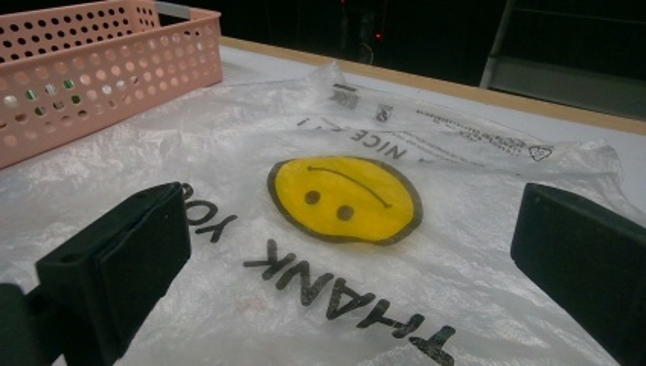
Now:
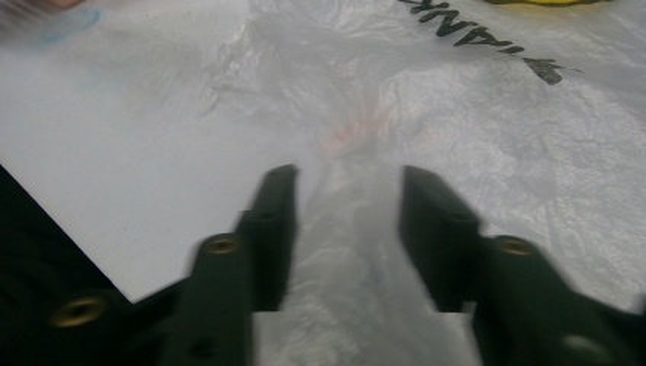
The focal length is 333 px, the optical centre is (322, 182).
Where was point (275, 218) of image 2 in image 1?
on the gripper
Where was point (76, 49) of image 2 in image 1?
out of view
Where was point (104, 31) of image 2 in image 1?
[19, 209]
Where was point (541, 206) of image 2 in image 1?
out of view
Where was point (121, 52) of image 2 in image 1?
[26, 241]
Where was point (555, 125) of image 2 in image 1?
out of view
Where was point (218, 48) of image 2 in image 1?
hidden
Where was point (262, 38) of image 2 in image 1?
hidden
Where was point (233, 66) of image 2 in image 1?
hidden
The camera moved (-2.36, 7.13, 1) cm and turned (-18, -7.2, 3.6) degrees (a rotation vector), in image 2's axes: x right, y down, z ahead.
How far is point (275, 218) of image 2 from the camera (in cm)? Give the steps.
Match in image 1: it moves with the camera, so can't triangulate
Estimated depth ≈ 7.7 cm
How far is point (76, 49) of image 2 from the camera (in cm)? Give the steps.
Match in image 1: out of view, so can't triangulate
Estimated depth ≈ 25.0 cm
